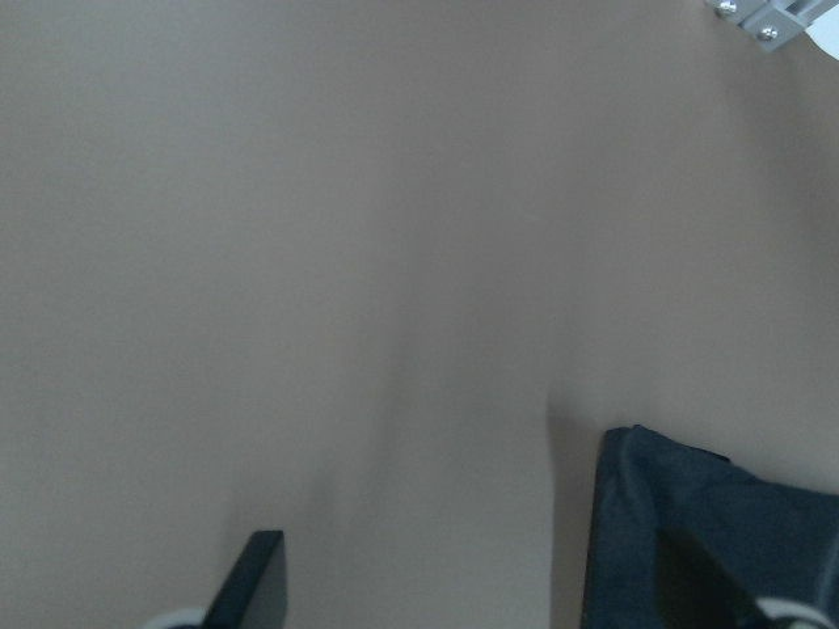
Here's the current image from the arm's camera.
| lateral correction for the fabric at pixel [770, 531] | right |
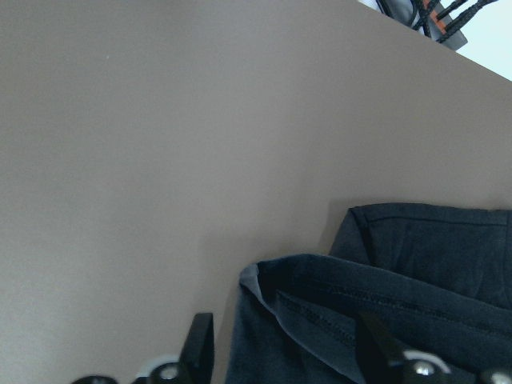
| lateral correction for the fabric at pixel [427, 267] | right |
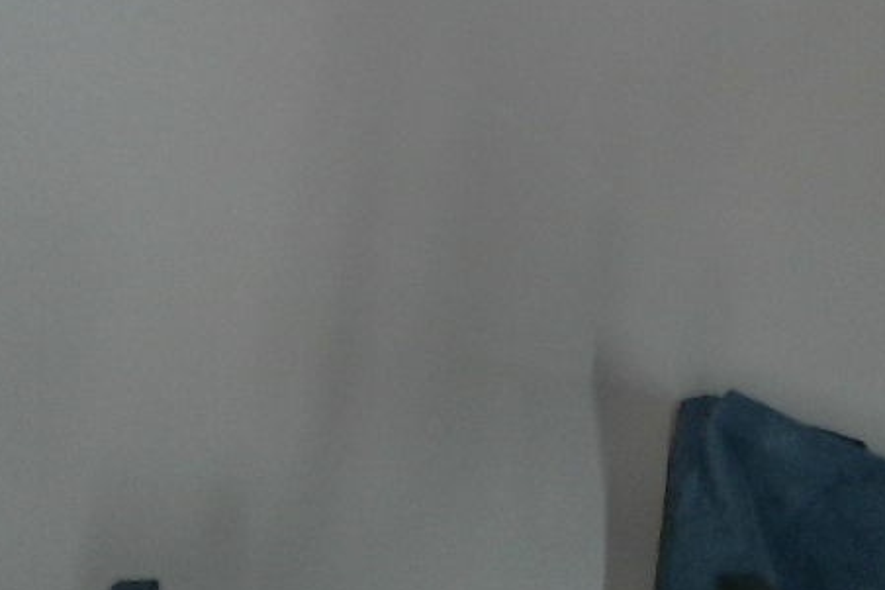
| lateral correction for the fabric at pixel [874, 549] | right |
